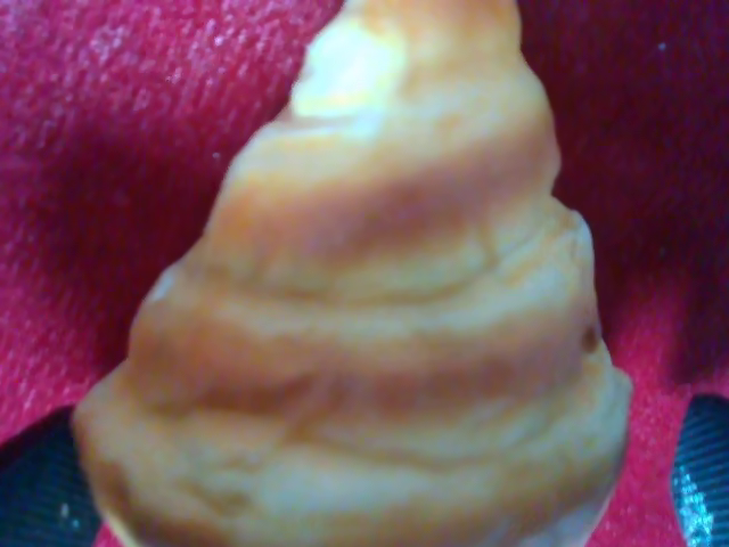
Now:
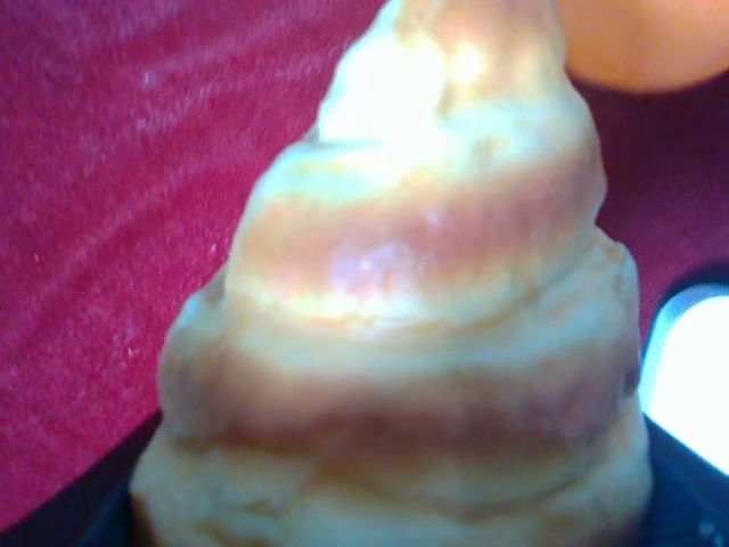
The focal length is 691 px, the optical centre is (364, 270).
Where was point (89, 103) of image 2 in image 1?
out of view
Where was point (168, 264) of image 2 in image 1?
[31, 252]
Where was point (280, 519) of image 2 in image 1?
moved
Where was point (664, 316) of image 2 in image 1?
out of view
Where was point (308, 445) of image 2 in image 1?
moved
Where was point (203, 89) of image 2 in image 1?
out of view
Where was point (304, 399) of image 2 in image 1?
moved
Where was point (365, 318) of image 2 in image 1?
moved
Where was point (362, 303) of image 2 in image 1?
moved
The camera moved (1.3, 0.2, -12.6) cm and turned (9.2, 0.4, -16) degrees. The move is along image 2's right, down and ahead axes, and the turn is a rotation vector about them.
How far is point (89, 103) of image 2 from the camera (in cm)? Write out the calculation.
Same point in image 1: out of view, so can't triangulate
Depth: about 22.2 cm
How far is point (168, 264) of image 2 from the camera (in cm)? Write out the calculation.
Same point in image 1: (31, 252)
Lens distortion: small
Corrected for the turn = (31, 252) rotated by (-9.2, -0.4, 16) degrees = (28, 270)
Parallax in x = 28 - 168 = -140 px
Pixels from centre = 28 - 364 = -336 px
Depth = (focal length * move right - pixels from centre * move ahead) / parallax = (691 * 1.3 - (-336) * (-12.6)) / (-140) = (898.3 - 4233.6) / (-140) = -3335.3 / (-140) = 23.8 cm
